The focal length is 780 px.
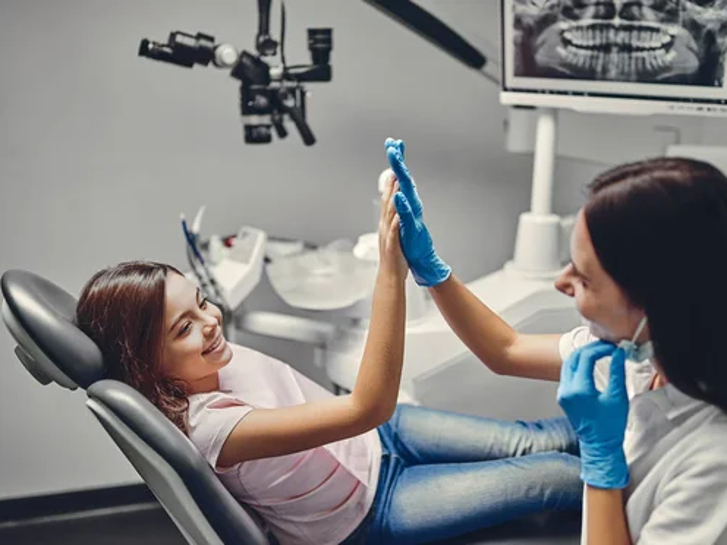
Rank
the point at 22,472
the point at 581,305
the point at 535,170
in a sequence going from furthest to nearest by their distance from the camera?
the point at 22,472 → the point at 535,170 → the point at 581,305

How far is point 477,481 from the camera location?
125 cm

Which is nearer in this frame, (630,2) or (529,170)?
(630,2)

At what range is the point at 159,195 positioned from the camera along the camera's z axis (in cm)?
206

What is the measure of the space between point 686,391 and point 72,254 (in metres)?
1.60

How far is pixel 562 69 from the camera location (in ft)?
5.37

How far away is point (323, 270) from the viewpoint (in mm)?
1836

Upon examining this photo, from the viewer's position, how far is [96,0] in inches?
75.8

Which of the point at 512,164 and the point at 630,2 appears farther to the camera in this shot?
the point at 512,164

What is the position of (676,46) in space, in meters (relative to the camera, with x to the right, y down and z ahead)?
(0.61, -0.44, 1.50)

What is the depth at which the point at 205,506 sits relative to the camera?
106 cm

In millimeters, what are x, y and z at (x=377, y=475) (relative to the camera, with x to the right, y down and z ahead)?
(24, 340, 1304)

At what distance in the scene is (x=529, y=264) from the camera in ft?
5.87

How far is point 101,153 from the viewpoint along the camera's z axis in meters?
2.00

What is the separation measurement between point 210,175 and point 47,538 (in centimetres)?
105

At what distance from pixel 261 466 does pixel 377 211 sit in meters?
0.88

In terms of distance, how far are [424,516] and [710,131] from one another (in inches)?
50.3

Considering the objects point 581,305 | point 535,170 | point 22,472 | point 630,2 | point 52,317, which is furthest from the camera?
point 22,472

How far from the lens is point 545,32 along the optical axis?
1.62 m

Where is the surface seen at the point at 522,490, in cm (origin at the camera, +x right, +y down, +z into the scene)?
(25, 35, 123)

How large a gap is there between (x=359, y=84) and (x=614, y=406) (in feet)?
4.68

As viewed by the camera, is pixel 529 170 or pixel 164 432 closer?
pixel 164 432

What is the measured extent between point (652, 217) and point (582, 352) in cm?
20
